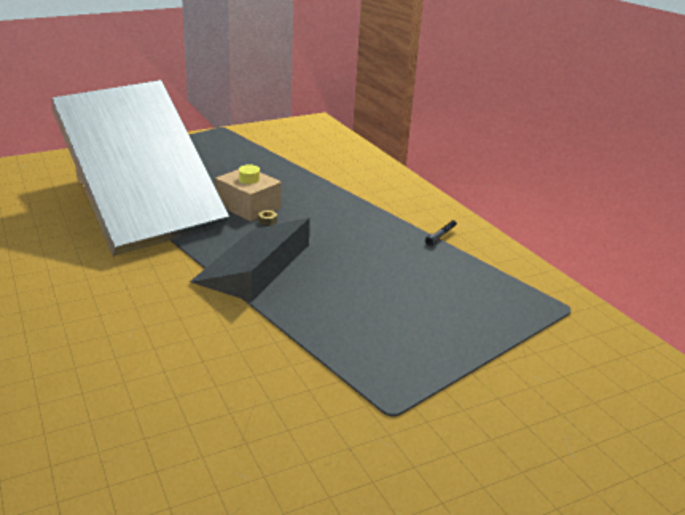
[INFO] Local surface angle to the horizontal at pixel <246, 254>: 26 degrees
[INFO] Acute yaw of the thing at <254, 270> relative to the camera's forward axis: 22 degrees
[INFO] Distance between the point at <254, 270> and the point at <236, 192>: 18.0 centimetres
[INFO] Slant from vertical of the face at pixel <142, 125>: 56 degrees
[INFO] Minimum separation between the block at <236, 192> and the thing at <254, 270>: 2.1 centimetres
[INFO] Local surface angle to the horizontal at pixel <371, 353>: 0 degrees
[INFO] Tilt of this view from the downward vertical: 59 degrees
